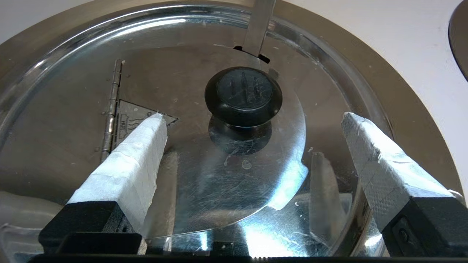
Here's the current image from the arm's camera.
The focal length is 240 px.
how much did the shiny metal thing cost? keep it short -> can't tell from a photo
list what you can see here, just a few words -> shiny metal lid, knob, hinge, gripper fingers, tabletop
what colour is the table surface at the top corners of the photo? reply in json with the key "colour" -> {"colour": "white"}
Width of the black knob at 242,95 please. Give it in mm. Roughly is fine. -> 43 mm
